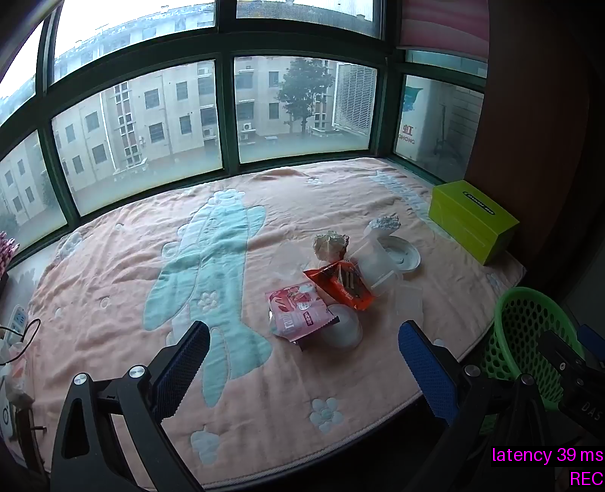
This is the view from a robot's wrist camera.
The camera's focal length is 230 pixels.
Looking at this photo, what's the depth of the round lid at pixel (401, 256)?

409 mm

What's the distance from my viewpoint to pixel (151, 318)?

302 mm

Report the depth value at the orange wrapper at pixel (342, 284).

299 mm

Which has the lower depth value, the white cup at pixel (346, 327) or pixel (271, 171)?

the white cup at pixel (346, 327)

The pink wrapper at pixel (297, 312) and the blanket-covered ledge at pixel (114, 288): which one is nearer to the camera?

the pink wrapper

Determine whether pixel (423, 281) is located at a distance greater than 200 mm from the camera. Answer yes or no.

yes

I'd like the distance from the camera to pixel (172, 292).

345 mm

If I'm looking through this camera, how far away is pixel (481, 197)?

437 mm

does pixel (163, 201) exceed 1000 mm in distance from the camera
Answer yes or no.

no

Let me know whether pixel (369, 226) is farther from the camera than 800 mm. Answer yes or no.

no

